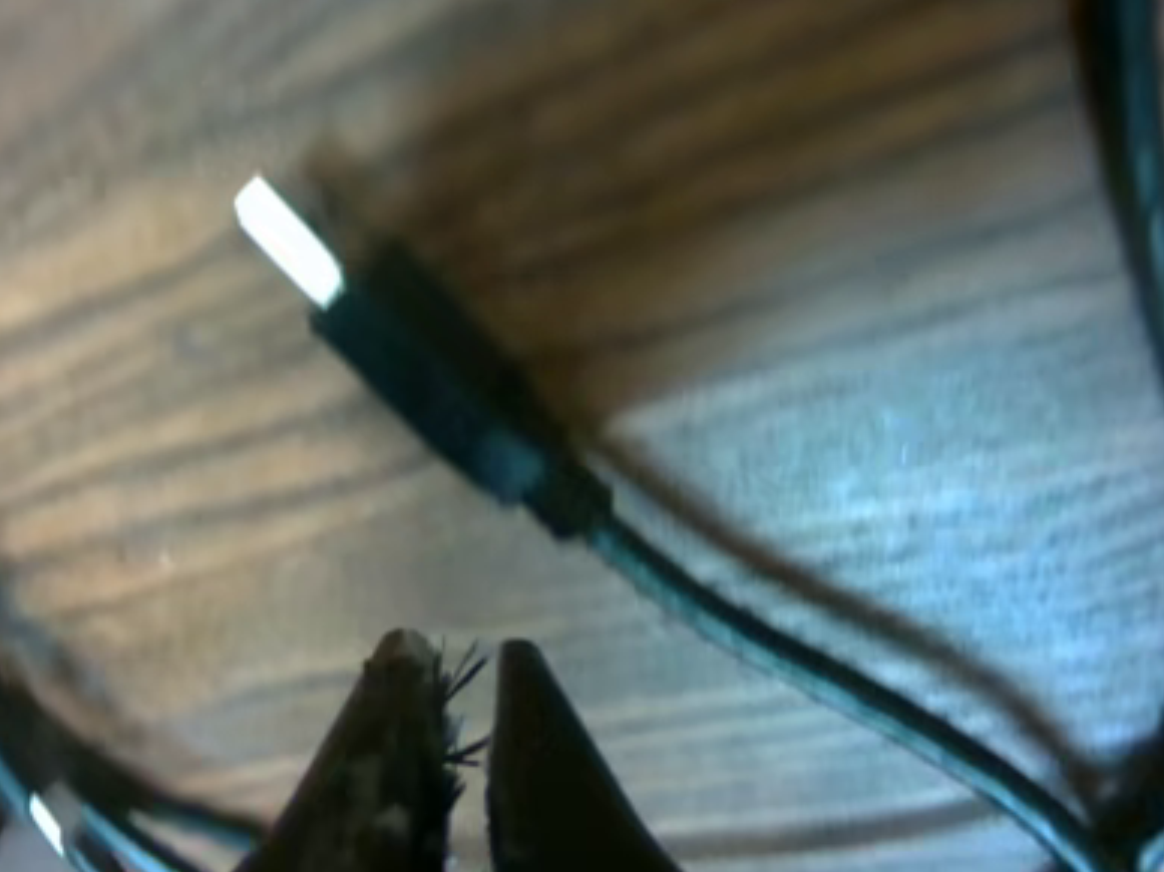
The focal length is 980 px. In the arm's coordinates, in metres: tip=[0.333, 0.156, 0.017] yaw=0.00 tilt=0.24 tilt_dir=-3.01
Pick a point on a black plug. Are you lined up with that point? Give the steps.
Black plug: pixel (428, 380)
Going straight down, the gripper lands at: (531, 530)
Error right in the image ≈ -0.011 m
Error up in the image ≈ 0.022 m
Image right, in the arm's axes = (cos(yaw), sin(yaw)) = (cos(0.00), sin(0.00)) = (1.000, 0.000)
Image up, in the arm's axes = (-sin(yaw), cos(yaw)) = (0.000, 1.000)
Move = error right × image right + error up × image up = -0.011 × (1.000, 0.000) + 0.022 × (0.000, 1.000) = (-0.011, 0.022) m
Target = tip + move = (0.333, 0.156) + (-0.011, 0.022) = (0.322, 0.178) m
Length of the move = √((-0.011)² + 0.022²) = 0.025 m
Lined up (within 0.02 m)? 0.025 ≥ 0.02, so no
